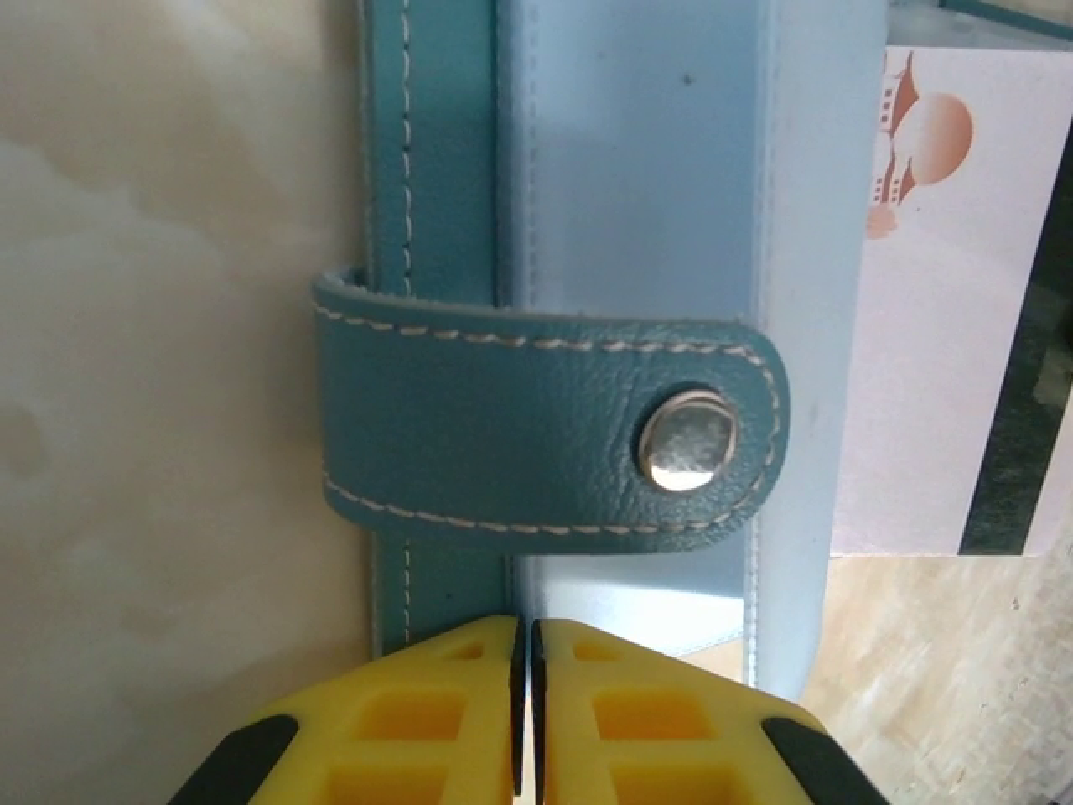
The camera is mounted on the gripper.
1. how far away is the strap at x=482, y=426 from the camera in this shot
The camera is 6 cm from the strap at x=482, y=426.
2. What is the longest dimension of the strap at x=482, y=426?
close to 4 cm
